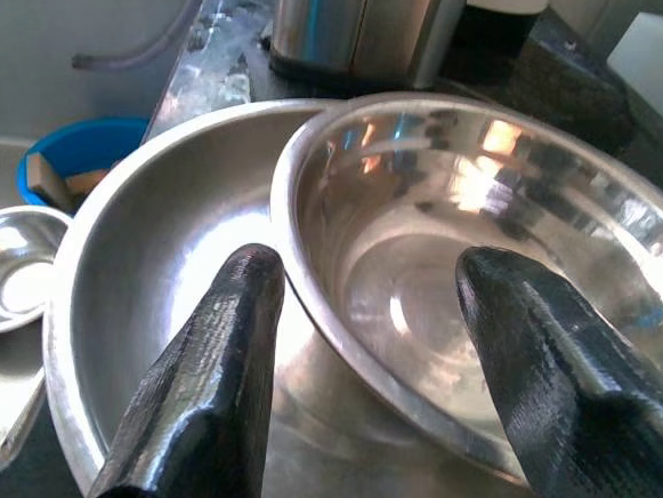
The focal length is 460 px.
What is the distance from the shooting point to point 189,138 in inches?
6.47

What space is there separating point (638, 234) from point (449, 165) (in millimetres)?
68

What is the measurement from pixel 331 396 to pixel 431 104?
106mm

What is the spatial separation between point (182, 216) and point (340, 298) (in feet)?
0.208

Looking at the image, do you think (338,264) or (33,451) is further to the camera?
(338,264)

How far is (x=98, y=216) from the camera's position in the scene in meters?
0.130

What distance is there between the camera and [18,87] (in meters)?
0.470

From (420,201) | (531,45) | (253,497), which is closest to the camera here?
(253,497)

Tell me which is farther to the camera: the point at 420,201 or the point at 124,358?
the point at 420,201

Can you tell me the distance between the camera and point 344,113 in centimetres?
15.0

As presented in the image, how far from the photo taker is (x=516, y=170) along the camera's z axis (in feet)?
0.574

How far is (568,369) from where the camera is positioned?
62mm

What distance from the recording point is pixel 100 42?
43.3cm

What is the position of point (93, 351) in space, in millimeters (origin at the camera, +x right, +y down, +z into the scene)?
(-58, 25, 110)

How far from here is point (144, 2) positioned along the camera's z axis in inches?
15.94

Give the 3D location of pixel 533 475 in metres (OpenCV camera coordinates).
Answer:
(0.031, 0.035, 0.072)

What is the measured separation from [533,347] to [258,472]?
4.6cm
